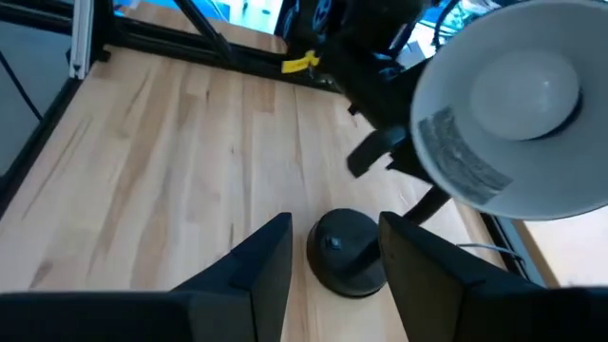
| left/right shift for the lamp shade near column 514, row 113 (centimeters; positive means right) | +13.4 |
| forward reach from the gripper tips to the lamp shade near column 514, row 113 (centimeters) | 12.2 |
